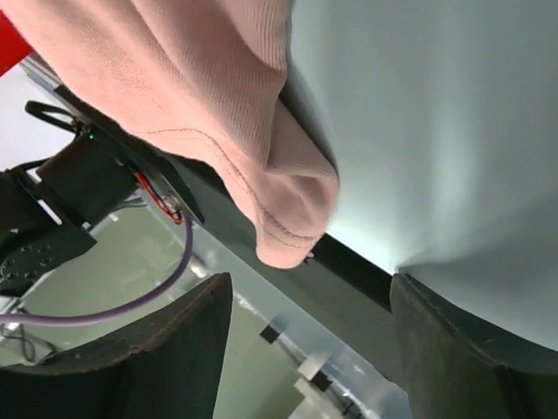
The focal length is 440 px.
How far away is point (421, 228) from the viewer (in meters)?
0.135

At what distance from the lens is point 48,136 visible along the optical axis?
2.167 feet

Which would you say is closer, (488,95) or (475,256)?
(488,95)

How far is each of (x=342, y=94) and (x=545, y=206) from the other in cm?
5.5

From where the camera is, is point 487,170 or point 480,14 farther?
point 487,170

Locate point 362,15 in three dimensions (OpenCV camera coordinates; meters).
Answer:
(0.017, -0.039, 0.089)

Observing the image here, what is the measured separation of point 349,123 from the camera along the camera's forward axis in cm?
12.4

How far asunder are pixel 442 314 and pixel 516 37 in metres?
0.058

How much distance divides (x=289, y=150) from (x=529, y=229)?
0.073m

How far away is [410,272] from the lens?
0.537 feet

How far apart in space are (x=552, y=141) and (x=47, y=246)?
34.1 cm

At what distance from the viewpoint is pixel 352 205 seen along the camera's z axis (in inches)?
6.30

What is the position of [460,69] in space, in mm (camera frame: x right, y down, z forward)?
(33, -26, 80)

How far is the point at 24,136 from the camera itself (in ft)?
2.096

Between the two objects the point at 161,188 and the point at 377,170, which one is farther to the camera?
the point at 161,188

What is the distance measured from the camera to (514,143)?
0.275ft

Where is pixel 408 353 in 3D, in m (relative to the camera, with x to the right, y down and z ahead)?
(0.036, 0.039, 0.122)

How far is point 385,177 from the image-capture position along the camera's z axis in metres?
0.130

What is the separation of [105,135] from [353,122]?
0.280 m

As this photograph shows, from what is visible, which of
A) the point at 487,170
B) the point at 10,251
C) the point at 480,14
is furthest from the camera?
the point at 10,251

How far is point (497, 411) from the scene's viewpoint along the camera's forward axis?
65 millimetres

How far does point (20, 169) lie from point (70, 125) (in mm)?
67

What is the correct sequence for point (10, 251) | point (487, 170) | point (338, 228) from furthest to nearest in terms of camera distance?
point (10, 251) > point (338, 228) > point (487, 170)
